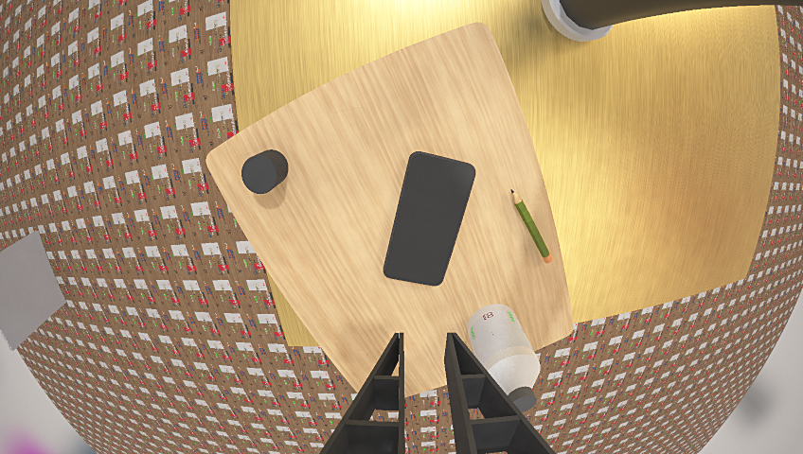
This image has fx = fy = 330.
- fingertip approach distance the bottle: 16 centimetres
- the phone separation from fingertips: 24 centimetres
- depth reading for the cylinder: 30 centimetres
